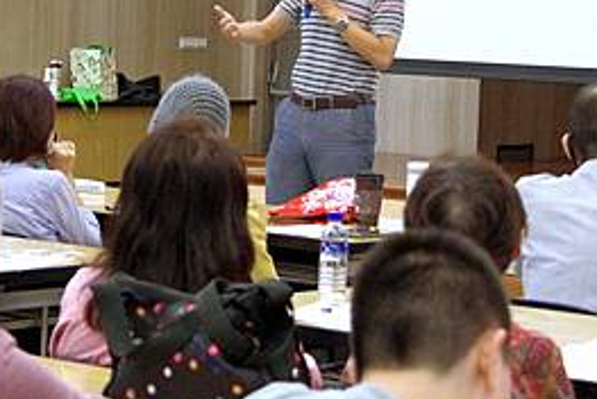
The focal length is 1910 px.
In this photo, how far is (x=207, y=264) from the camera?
324 cm

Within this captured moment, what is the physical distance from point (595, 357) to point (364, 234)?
2018 mm

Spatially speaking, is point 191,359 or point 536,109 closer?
point 191,359

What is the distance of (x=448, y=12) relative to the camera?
907 centimetres

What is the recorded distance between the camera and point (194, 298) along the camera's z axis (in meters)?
2.88

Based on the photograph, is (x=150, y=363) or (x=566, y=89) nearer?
(x=150, y=363)

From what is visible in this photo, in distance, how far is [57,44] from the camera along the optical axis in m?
11.3

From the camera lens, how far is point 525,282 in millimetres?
4892

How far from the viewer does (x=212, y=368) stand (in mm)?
2800

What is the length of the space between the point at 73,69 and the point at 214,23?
149 centimetres

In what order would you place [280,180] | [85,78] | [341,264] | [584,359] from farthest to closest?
[85,78] → [280,180] → [341,264] → [584,359]

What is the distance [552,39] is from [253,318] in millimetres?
6146

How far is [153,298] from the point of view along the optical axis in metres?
2.82

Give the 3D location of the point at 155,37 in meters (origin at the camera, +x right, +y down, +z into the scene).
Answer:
(-0.90, -1.02, 12.02)

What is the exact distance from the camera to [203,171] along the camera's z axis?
326 cm

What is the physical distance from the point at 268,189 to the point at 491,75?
2158 mm

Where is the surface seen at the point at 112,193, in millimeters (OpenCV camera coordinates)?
(-664, -20, 6804)

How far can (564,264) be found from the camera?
474cm

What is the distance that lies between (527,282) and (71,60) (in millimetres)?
6771

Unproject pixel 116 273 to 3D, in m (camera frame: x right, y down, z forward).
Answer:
(-0.31, 0.13, 3.29)

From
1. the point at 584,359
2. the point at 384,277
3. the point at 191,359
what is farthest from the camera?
the point at 584,359

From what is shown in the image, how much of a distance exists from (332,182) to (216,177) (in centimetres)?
315
